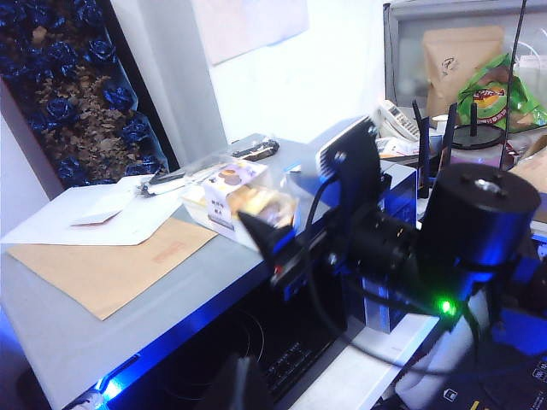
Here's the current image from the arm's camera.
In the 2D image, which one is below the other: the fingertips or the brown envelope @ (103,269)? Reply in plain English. In the 2D image, the fingertips are below the brown envelope @ (103,269).
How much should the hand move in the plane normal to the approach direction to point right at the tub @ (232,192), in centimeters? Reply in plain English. The in-plane displacement from the gripper axis to the tub @ (232,192) amounts to 4.0 cm to the left and 9.1 cm down.
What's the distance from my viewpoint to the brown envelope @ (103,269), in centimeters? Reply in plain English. About 40.3 cm from the camera.
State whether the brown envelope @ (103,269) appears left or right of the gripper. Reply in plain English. I'd say left.
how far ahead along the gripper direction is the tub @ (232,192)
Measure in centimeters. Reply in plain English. About 26.8 cm along the axis.
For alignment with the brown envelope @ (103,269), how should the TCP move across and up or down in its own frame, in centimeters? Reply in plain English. It's 17.6 cm to the left and 17.4 cm down in the gripper's frame.
